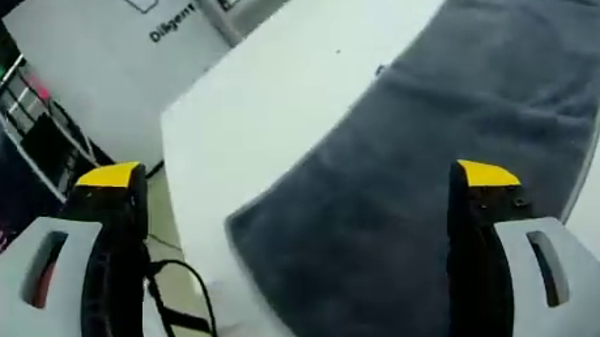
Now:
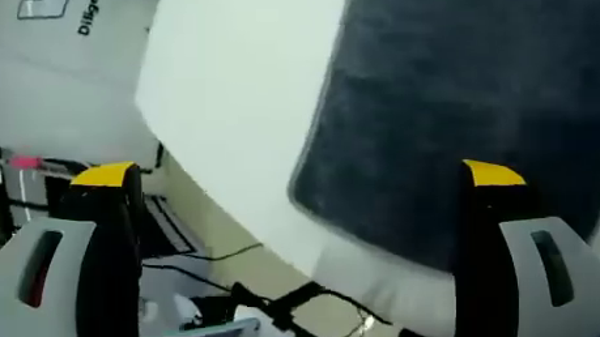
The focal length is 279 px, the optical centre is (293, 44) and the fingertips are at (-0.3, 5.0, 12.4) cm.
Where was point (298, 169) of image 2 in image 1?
[244, 208]
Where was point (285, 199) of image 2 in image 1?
[222, 223]
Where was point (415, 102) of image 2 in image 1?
[354, 198]
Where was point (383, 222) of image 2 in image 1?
[278, 276]
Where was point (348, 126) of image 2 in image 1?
[297, 195]
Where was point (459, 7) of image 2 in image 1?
[426, 142]
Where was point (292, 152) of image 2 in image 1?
[249, 195]
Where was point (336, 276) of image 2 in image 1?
[221, 302]
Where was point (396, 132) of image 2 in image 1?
[326, 214]
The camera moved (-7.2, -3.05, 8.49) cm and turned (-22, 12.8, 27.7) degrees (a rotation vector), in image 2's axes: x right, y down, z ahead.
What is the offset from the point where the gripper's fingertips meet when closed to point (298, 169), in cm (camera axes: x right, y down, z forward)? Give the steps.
Same point in image 1: (244, 208)
Lens distortion: too large to triangulate
Estimated depth ≈ 32.4 cm
Right of the camera ≈ 0.5 cm
Down from the camera ≈ 15.6 cm
From the fingertips = (right, down, depth) - fingertips = (0.5, 15.6, 32.4) - (-0.3, 5.0, 12.4) = (0.8, 10.6, 20.0) cm
Between the fingers? no
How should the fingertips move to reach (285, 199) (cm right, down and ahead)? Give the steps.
Same point in image 1: (222, 223)
Lens distortion: too large to triangulate
Estimated depth ≈ 32.3 cm
Right of the camera ≈ -1.1 cm
Down from the camera ≈ 20.1 cm
From the fingertips = (right, down, depth) - fingertips = (-1.1, 20.1, 32.3) - (-0.3, 5.0, 12.4) = (-0.8, 15.1, 19.9) cm
Between the fingers? no
